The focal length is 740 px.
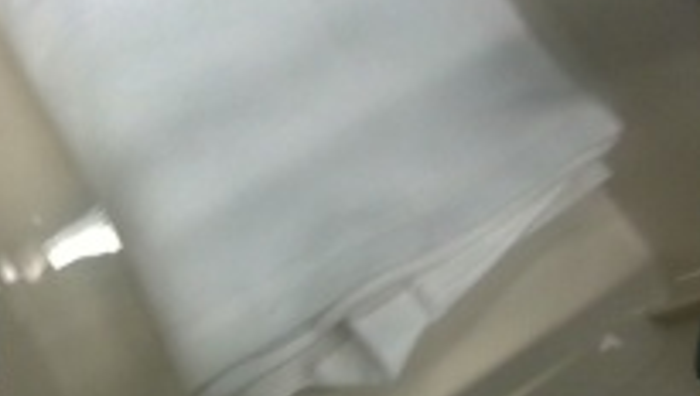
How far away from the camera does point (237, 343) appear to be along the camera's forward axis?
0.188 m

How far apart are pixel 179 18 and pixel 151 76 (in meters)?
0.020

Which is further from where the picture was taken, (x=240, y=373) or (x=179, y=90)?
(x=179, y=90)

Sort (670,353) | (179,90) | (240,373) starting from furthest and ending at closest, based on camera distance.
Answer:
(670,353)
(179,90)
(240,373)

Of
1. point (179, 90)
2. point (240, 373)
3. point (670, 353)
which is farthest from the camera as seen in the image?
point (670, 353)

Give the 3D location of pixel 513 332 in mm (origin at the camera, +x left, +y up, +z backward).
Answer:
(-48, -40, -227)

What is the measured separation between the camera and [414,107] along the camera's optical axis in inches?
8.39

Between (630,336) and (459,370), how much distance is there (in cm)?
5.3

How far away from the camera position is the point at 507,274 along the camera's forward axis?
0.232m

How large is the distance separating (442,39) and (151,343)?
12.3 centimetres

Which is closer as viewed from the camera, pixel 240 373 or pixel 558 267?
pixel 240 373

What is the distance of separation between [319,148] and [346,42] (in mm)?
34

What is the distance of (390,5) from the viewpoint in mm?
220

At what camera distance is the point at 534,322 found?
0.751 feet

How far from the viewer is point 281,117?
0.208 metres

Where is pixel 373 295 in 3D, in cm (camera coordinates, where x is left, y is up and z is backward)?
(-0.6, -2.6, -19.7)

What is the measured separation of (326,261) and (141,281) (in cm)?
4.9

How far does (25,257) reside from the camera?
217 millimetres

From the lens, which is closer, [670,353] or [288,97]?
[288,97]

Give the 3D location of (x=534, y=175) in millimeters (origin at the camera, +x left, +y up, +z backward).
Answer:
(-50, 6, -209)

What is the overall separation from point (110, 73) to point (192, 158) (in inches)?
1.40

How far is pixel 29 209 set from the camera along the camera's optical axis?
0.222 m

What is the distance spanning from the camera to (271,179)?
0.665 feet
